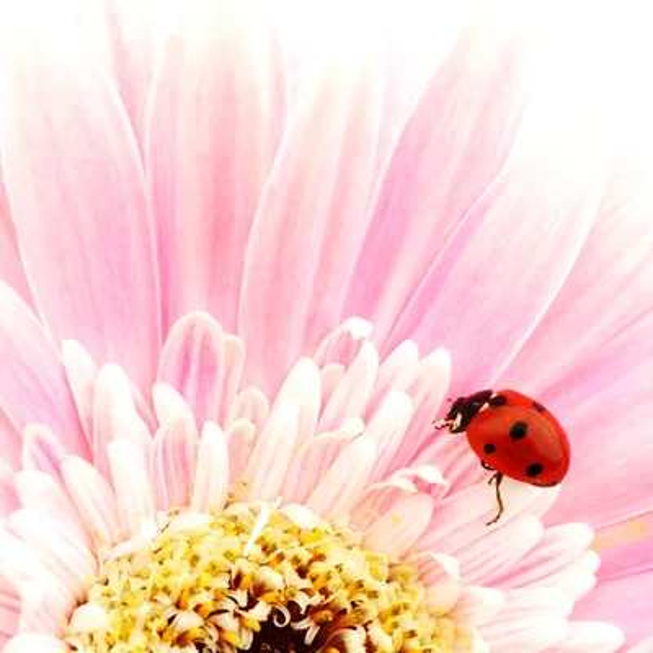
The red ladybug shell at column 519, row 439 is how far from the camera? [cm] Round it. Answer: 10
In this picture, how far from the camera is the pink petal at column 312, row 214? [cm] Round it. Answer: 10
